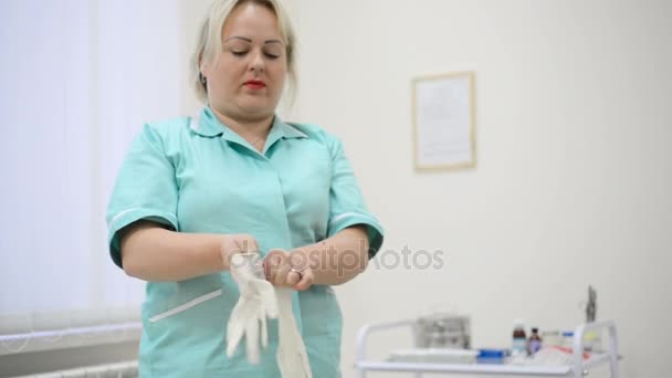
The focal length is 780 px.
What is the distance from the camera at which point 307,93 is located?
10.3ft

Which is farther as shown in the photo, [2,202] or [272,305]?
[2,202]

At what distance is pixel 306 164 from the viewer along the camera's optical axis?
1.15 metres

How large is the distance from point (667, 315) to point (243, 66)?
1855mm

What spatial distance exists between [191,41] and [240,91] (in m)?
1.51

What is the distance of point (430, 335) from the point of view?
2504 millimetres

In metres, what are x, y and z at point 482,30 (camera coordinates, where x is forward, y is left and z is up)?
(2.79, -0.52, 0.57)

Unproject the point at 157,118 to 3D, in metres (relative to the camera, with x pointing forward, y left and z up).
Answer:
(2.38, 0.55, 0.21)

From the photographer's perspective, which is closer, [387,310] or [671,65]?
[671,65]

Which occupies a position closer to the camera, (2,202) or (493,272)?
(2,202)

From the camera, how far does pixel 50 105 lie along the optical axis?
2014 mm

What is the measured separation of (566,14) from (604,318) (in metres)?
1.03

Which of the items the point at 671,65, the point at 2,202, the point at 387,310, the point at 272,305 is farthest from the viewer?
the point at 387,310

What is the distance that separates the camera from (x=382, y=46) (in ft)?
9.80

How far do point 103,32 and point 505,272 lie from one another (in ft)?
5.05

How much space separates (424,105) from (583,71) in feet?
1.88

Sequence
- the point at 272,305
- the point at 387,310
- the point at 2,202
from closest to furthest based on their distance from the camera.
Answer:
the point at 272,305, the point at 2,202, the point at 387,310

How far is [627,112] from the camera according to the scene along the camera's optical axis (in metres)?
2.54

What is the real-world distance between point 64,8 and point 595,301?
5.82ft

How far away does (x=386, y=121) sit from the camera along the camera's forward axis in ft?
9.73

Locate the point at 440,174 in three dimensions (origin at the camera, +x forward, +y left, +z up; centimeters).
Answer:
(285, -38, 5)

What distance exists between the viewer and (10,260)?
1.88 meters

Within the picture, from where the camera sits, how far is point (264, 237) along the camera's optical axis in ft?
3.48
